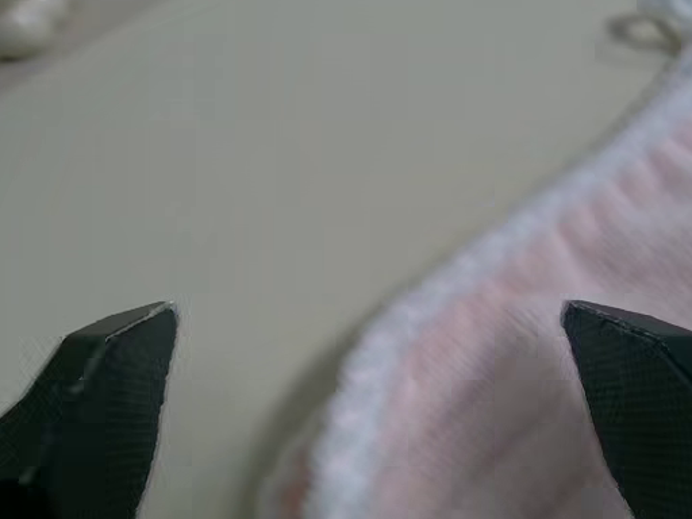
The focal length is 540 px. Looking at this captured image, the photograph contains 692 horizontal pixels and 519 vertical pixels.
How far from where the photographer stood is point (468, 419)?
0.11 meters

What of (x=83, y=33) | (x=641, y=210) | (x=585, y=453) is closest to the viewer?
(x=585, y=453)

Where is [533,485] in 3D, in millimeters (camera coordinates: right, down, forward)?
(35, 42, 99)

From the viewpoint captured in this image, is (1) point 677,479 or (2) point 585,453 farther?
(2) point 585,453

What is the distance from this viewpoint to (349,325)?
129mm

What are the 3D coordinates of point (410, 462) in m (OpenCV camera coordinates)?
(0.013, 0.040, 0.104)

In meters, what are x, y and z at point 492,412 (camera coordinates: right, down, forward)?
(0.030, 0.031, 0.108)

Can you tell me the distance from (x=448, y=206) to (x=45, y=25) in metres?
0.28

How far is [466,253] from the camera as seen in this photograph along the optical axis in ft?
0.45

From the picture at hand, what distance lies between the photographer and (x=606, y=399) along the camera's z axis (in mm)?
88

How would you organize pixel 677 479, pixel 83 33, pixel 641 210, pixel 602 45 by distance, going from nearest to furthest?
pixel 677 479, pixel 641 210, pixel 602 45, pixel 83 33

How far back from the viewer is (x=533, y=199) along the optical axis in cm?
14.7

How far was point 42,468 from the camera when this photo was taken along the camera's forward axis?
56 millimetres

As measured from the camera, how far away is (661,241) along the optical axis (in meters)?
0.13

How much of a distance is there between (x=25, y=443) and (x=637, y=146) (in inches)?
6.33

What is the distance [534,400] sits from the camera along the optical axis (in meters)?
0.11

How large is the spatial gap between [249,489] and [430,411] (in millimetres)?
40

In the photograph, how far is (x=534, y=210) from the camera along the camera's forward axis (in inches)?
5.64

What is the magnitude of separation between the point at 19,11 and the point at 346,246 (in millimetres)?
263

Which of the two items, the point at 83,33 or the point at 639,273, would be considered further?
the point at 83,33

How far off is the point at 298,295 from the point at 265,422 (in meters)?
0.04

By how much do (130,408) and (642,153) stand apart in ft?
0.48

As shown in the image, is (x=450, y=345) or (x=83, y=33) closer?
(x=450, y=345)
